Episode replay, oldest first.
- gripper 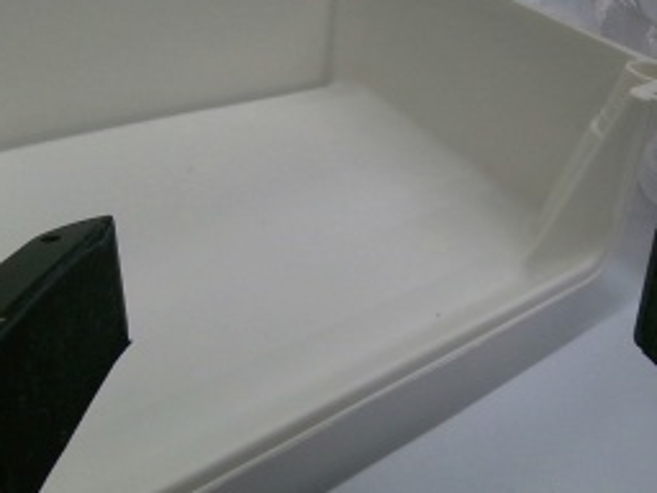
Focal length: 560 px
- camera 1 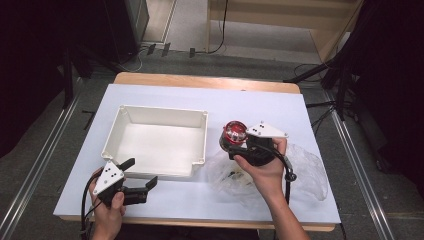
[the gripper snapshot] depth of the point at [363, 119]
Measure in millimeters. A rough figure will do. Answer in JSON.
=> {"result_mm": 300}
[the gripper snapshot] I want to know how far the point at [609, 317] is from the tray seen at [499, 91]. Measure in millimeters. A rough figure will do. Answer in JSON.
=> {"result_mm": 107}
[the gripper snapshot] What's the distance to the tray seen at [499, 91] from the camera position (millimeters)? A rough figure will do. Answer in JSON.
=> {"result_mm": 248}
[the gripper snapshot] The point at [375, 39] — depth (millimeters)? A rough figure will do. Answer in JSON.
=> {"result_mm": 305}
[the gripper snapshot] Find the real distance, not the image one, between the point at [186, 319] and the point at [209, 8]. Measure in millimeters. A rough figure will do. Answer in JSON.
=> {"result_mm": 161}
